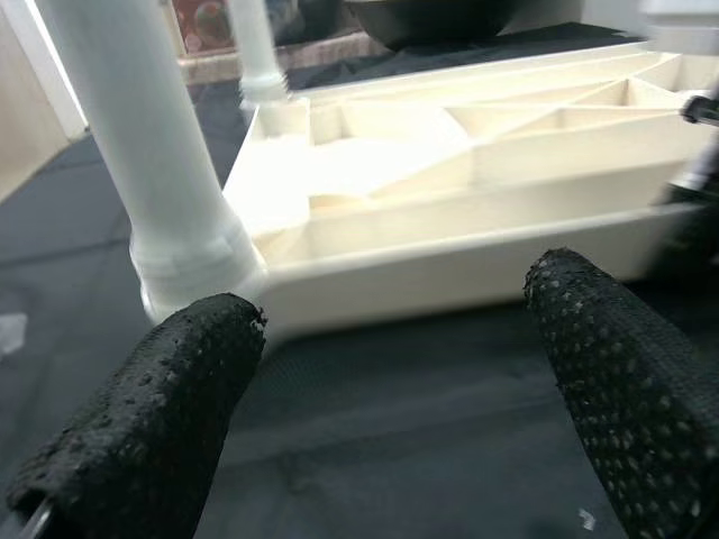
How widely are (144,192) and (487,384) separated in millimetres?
134

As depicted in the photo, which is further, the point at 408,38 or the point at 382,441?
the point at 408,38

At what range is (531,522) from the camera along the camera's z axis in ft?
0.39

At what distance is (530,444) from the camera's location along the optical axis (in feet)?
0.45

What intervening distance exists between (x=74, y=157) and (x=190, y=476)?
48.5 cm

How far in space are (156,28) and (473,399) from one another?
0.511 ft

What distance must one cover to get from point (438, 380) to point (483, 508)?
0.05 metres

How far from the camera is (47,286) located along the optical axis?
25.4 centimetres

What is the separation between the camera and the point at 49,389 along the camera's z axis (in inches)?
7.28

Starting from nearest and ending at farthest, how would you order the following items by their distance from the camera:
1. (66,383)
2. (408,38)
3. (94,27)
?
(94,27) → (66,383) → (408,38)

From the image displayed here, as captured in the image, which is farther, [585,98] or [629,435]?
[585,98]

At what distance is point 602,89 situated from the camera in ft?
0.93

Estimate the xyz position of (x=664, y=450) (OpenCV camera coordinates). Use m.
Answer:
(0.040, 0.025, 0.060)

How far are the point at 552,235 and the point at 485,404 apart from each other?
0.07m

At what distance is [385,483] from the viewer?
13.4 centimetres

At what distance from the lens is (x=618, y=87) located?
28.8cm

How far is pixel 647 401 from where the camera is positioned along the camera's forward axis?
6.3 cm

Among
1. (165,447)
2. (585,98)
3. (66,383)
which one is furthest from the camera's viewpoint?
(585,98)

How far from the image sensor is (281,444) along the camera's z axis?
149 mm

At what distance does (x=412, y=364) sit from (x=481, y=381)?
0.03 metres

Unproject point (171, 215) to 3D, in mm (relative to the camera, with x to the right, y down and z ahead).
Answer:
(-67, -18, 160)

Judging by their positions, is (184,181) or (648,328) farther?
(184,181)

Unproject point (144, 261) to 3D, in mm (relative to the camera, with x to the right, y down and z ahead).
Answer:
(-81, -2, 169)
